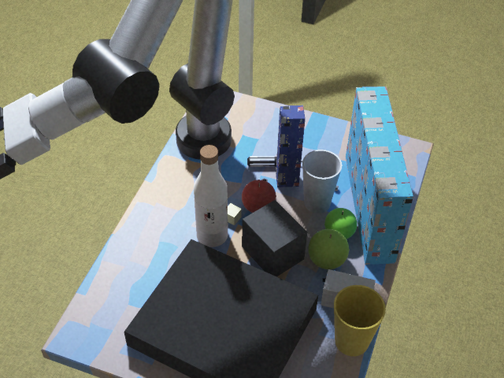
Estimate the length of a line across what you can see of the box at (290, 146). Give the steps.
True size: about 4.7 cm
Endpoints: (277, 145), (301, 147)
Apparent size = sqrt((301 - 277)^2 + (147 - 145)^2) = 24 px
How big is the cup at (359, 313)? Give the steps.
True size: about 12.1 cm
Endpoints: (359, 285), (359, 354)
Apparent size = 354 - 285 = 69 px
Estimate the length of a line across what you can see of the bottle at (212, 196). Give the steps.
True size: about 5.8 cm
Endpoints: (194, 196), (227, 196)
Apparent size = 227 - 194 = 33 px
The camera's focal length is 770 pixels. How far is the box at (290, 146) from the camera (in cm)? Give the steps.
Depth = focal length * true size / apparent size = 770 * 4.7 / 24 = 150.8 cm
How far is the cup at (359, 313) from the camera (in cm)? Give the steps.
Depth = focal length * true size / apparent size = 770 * 12.1 / 69 = 135.0 cm
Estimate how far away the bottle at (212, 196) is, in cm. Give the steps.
Depth = focal length * true size / apparent size = 770 * 5.8 / 33 = 135.3 cm
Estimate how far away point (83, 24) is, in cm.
334.4
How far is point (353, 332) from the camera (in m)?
1.237
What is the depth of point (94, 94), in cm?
112.2
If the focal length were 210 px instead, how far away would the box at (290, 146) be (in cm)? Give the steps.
Depth = focal length * true size / apparent size = 210 * 4.7 / 24 = 41.1 cm
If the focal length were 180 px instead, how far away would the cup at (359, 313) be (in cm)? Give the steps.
Depth = focal length * true size / apparent size = 180 * 12.1 / 69 = 31.6 cm
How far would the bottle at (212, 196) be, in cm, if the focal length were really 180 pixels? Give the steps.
Depth = focal length * true size / apparent size = 180 * 5.8 / 33 = 31.6 cm
